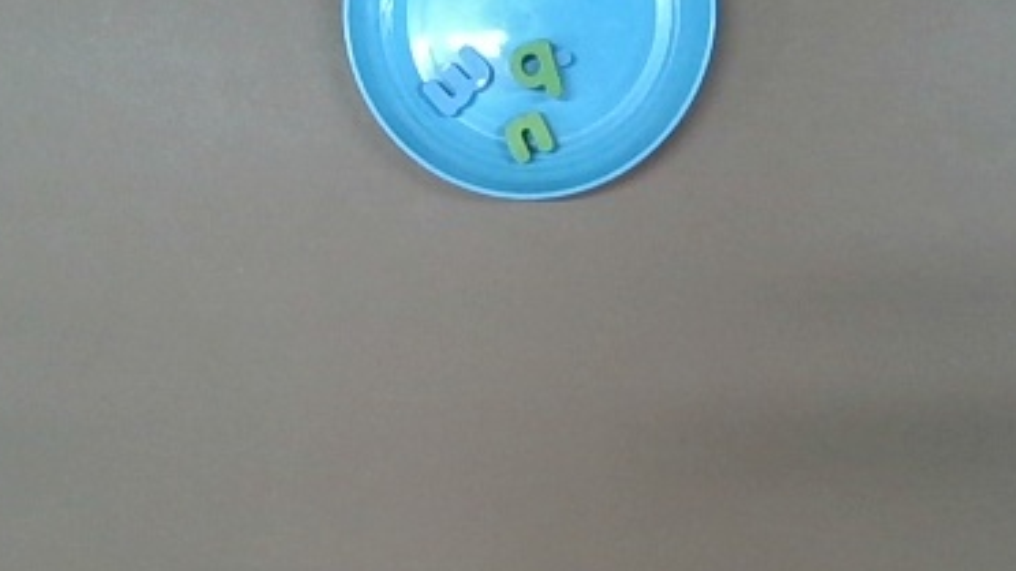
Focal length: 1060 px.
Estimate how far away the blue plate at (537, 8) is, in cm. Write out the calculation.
Real span: about 19.8 cm
Opposite edges: (345, 8), (714, 8)
Span in pixels = 714 - 345 = 369 px
Depth = focal length * real span / span in pixels = 1060 * 19.8 / 369 = 56.9 cm
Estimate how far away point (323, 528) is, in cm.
63.5
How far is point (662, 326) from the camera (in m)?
0.607
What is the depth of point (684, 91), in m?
0.570
